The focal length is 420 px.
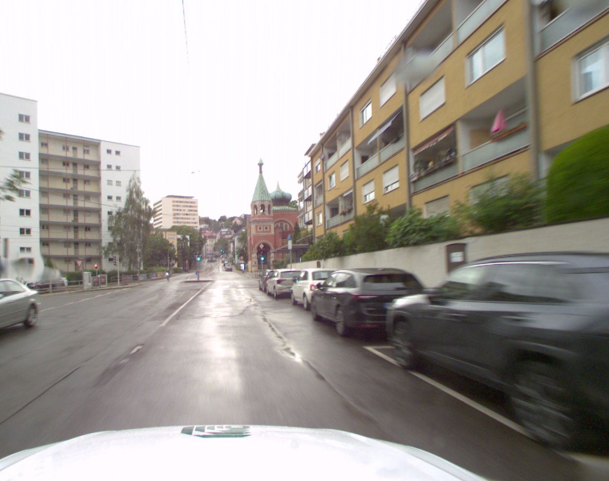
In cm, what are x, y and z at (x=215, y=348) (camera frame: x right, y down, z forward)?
(-185, 220, 831)

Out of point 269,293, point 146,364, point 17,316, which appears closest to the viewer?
point 146,364

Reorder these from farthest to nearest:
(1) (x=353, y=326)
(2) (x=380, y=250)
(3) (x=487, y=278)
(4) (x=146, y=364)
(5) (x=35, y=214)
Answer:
(5) (x=35, y=214)
(2) (x=380, y=250)
(1) (x=353, y=326)
(4) (x=146, y=364)
(3) (x=487, y=278)

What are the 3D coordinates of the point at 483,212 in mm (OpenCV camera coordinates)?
(4767, -729, 13291)

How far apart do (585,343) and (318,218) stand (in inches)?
1711

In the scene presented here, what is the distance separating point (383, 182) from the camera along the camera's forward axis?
95.8ft

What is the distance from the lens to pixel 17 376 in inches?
230

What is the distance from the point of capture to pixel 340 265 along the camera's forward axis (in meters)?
27.1

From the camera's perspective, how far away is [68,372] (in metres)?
6.05

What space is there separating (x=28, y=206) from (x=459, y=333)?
64.4m

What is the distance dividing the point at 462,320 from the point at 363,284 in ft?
12.9

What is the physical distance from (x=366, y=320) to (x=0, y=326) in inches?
328

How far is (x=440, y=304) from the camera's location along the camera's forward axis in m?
5.97

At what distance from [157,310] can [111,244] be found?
6259cm

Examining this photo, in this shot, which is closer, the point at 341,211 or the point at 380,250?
the point at 380,250

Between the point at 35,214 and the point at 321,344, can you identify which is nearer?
the point at 321,344

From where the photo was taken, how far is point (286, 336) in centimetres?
1015

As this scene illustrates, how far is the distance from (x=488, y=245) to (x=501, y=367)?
9283mm

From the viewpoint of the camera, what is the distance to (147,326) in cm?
1130

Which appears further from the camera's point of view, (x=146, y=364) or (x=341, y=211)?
(x=341, y=211)

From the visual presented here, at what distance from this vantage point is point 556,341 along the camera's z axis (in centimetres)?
397

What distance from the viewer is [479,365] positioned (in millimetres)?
4857

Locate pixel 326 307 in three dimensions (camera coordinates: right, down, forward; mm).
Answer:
(453, 1708, 11014)
